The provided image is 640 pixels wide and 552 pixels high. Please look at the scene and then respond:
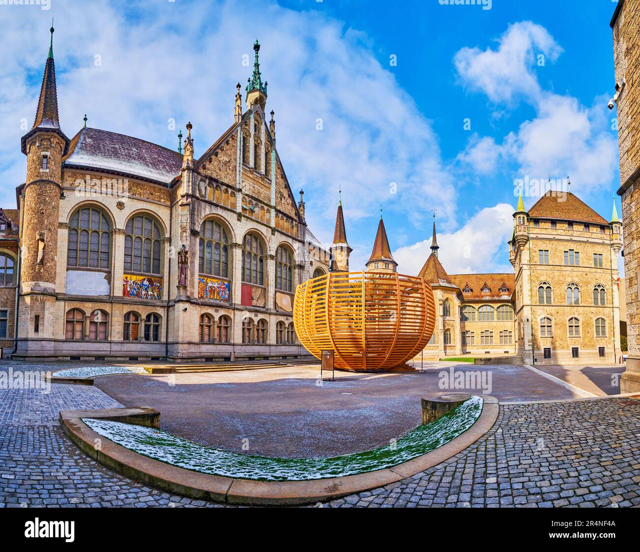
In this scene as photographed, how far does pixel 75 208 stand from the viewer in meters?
29.0

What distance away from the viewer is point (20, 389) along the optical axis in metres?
11.7

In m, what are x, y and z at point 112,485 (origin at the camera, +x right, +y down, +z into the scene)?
(-2.15, 2.17, 4.64)

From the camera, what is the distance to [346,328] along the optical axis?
21000mm

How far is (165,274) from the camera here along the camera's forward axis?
3173cm

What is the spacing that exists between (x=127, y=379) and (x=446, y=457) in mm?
14612

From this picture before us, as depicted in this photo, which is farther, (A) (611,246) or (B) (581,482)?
(A) (611,246)

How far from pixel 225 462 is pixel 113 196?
93.6 ft

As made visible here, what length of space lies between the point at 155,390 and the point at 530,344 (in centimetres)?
4478

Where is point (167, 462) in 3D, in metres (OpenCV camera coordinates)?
(-1.79, 2.18, 5.26)

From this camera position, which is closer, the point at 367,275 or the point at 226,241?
the point at 367,275

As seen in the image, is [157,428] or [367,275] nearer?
[157,428]

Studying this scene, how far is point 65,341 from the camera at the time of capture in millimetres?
27453

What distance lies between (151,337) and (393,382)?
19.7 metres

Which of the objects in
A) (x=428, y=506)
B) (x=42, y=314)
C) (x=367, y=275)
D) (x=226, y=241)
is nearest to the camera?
(x=428, y=506)

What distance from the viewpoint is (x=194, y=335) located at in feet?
100

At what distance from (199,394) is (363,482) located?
32.4 ft

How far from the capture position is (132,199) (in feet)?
101

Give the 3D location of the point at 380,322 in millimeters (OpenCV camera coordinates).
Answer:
(2832, 2178, 20859)

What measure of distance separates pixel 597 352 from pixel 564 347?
13.4ft

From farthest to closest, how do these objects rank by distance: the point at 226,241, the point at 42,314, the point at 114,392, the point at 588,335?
the point at 588,335
the point at 226,241
the point at 42,314
the point at 114,392

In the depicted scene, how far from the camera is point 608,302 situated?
50531 mm

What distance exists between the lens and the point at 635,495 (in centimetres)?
409
